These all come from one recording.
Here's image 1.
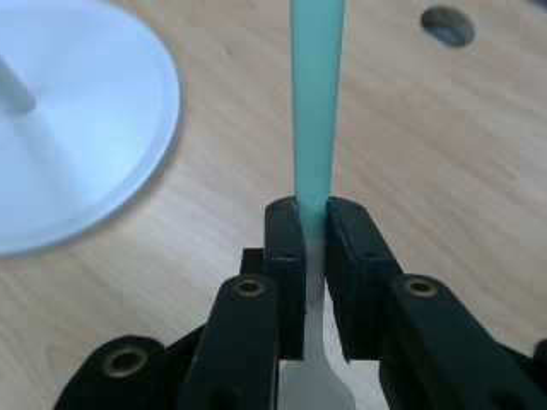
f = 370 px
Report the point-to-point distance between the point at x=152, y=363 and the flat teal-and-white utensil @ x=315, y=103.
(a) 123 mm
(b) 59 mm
b
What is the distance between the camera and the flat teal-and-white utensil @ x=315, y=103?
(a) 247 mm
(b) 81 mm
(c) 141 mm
b
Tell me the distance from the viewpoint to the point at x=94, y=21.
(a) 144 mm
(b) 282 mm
b
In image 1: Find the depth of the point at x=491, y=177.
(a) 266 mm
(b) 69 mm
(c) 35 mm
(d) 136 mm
a
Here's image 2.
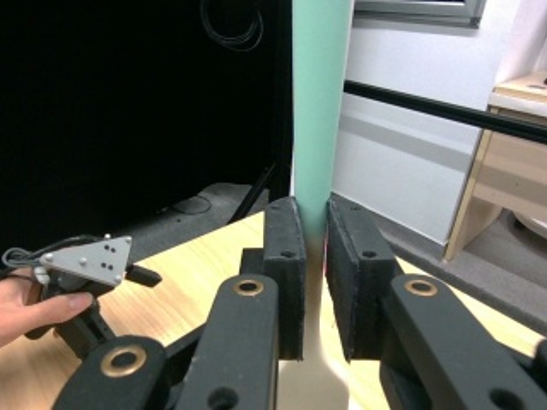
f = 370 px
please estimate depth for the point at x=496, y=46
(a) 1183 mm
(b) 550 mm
a
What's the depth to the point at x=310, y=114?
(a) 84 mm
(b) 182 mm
a
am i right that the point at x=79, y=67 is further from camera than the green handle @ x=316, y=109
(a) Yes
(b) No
a
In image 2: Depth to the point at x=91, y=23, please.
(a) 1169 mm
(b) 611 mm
a
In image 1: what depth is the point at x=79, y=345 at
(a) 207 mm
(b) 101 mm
a
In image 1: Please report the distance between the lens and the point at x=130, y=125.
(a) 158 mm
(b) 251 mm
b
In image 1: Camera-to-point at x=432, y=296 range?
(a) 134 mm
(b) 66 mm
b
